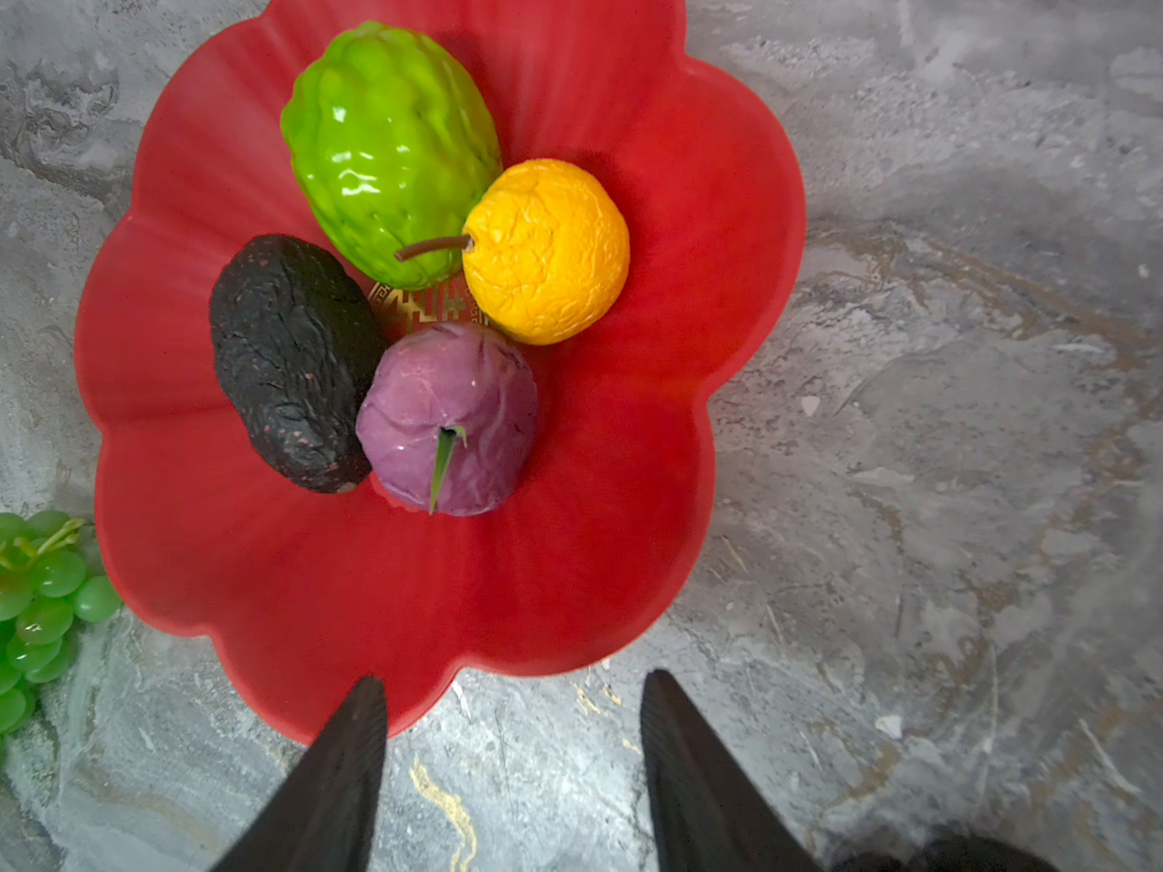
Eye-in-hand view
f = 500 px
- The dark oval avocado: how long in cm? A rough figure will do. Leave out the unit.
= 8
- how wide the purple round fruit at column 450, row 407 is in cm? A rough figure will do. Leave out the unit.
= 5
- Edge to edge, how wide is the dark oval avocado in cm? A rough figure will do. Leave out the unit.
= 5
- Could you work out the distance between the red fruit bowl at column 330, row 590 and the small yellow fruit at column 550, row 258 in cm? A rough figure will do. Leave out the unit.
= 13
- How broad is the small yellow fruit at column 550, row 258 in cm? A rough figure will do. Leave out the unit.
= 5
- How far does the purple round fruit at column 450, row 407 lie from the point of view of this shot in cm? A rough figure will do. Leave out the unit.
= 13
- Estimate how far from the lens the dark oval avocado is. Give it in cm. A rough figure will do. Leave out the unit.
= 16
